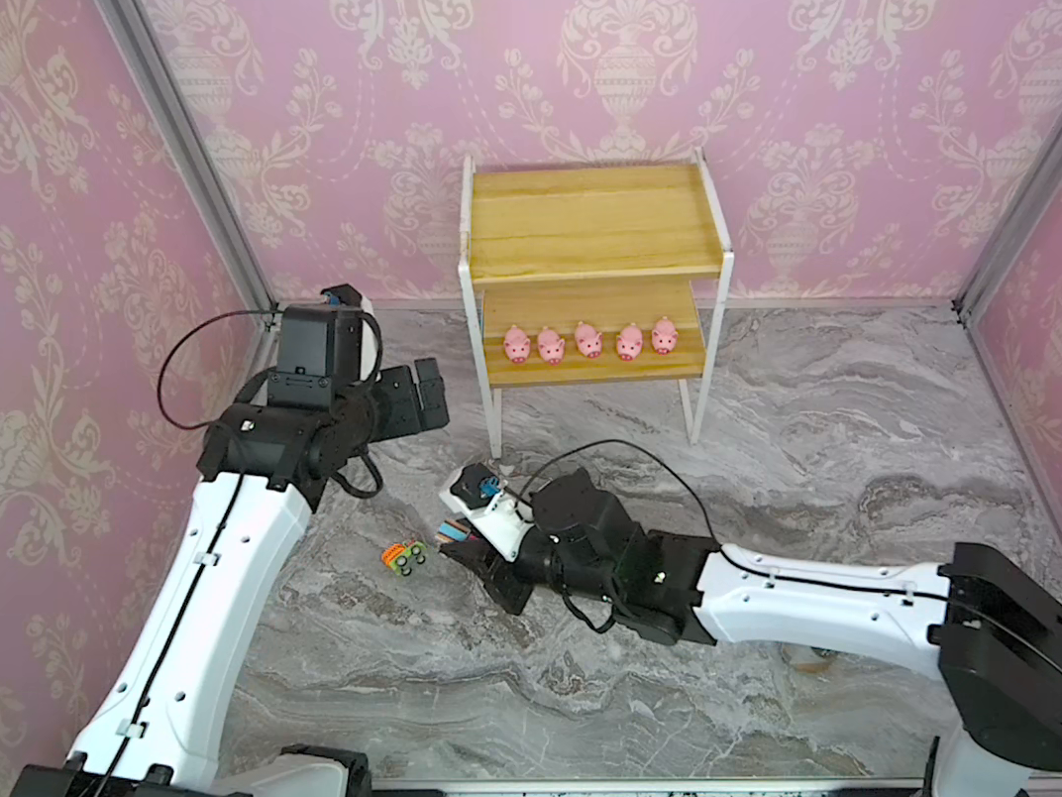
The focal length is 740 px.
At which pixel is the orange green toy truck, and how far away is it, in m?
(400, 559), 0.923 m
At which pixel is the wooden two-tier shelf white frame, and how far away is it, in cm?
(571, 276), 79.7 cm
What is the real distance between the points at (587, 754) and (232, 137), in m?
0.93
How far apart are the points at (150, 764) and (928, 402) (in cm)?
105.6
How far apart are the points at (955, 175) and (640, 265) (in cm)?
58.4
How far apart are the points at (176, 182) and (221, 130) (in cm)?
9.8
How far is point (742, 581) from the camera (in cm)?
55.7
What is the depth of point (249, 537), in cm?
46.2
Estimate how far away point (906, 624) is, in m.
0.47
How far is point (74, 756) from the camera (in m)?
0.39
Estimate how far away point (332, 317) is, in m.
0.56
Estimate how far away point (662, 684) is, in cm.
85.2
